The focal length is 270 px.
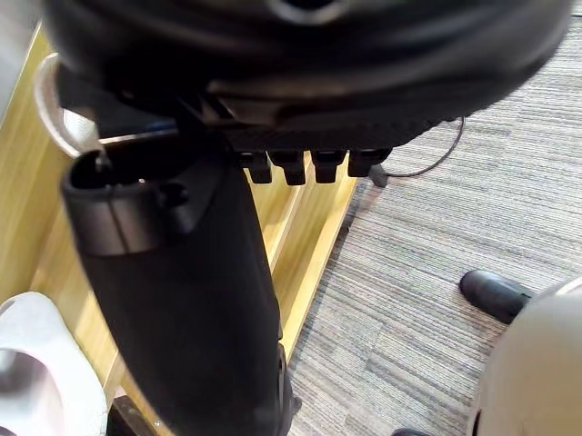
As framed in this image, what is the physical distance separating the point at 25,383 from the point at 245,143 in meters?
0.340

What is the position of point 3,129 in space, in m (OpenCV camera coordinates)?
(-0.298, -0.095, 0.270)

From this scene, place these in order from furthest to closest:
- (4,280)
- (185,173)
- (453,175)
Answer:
(453,175) > (4,280) > (185,173)

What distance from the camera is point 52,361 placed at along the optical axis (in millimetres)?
232

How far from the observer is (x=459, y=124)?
542 millimetres

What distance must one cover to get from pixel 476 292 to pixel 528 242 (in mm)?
121

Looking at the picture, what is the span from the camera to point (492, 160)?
1.656 ft

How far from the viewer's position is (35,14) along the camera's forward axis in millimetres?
286

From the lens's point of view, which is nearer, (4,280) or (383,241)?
(4,280)

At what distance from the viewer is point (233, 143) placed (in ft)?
0.213

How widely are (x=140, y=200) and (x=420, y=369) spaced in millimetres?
584

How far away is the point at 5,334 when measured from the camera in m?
0.248

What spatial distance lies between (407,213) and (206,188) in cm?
56.5

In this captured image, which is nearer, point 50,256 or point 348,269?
point 50,256

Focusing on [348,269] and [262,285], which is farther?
[348,269]

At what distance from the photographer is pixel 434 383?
482 millimetres

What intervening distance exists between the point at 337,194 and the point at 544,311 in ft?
1.318

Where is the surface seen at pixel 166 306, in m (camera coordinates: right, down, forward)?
(-0.023, 0.015, 0.050)

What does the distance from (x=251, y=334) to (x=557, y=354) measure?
0.147 metres

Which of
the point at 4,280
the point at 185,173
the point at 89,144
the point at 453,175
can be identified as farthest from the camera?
the point at 453,175

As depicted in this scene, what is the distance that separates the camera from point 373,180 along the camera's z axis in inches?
22.69

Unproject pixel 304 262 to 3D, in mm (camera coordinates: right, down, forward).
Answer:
(16, 79, 529)

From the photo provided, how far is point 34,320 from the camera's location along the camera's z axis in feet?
0.867
